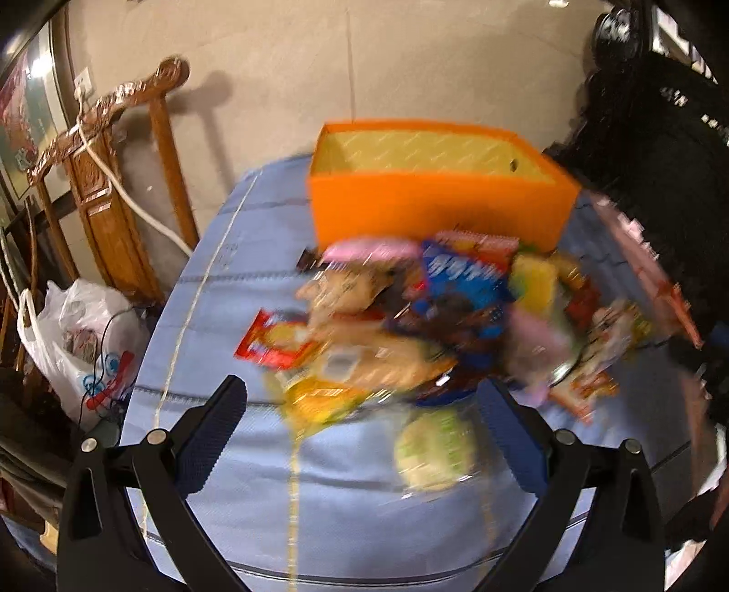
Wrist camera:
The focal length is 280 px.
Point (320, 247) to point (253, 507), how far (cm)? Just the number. 28.5
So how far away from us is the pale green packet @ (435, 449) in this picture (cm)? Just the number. 16.0
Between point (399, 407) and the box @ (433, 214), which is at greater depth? box @ (433, 214)
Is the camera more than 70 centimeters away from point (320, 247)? no
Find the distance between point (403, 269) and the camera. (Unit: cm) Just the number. 24.4
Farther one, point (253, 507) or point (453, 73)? point (453, 73)
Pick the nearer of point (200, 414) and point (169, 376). point (200, 414)
